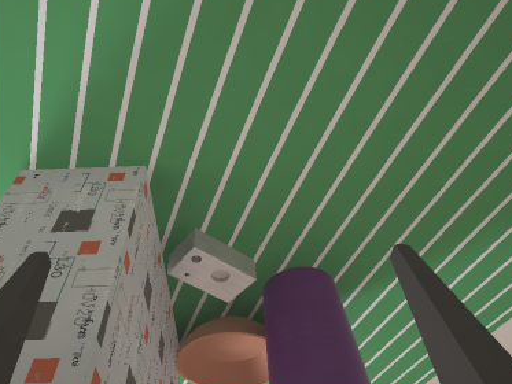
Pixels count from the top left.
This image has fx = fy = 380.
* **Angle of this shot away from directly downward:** 36°
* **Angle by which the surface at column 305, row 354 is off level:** 89°
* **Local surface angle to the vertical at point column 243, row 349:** 90°
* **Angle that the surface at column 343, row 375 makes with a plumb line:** 1°
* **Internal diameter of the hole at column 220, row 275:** 1.5 cm
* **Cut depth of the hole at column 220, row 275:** 0.4 cm
